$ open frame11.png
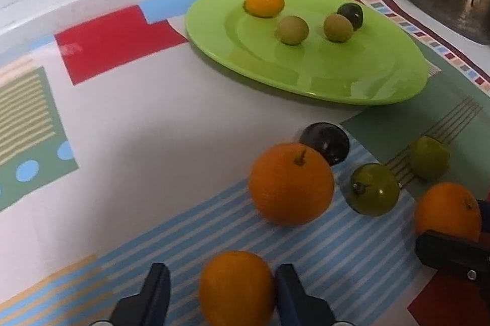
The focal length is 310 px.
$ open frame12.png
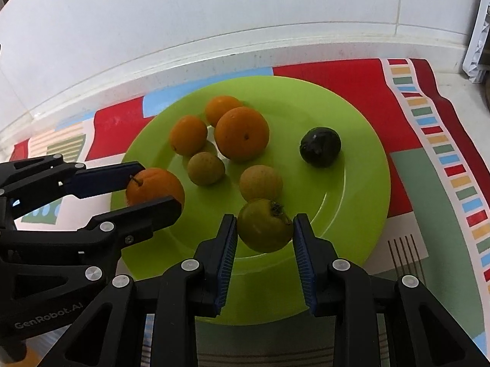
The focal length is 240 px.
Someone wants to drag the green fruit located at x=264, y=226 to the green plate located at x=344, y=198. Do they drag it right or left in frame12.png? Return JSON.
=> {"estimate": "right"}
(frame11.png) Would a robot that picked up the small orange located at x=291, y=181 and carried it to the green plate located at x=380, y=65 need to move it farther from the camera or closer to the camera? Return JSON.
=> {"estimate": "farther"}
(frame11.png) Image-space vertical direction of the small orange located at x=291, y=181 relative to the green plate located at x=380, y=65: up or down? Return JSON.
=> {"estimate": "down"}
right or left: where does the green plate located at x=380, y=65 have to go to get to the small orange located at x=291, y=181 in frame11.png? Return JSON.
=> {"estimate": "left"}
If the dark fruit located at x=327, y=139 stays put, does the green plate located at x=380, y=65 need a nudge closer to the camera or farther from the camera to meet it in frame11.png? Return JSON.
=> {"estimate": "closer"}
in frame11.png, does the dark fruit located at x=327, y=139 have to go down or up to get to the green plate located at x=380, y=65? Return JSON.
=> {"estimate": "up"}
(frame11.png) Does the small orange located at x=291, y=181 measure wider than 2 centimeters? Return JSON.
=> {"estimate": true}
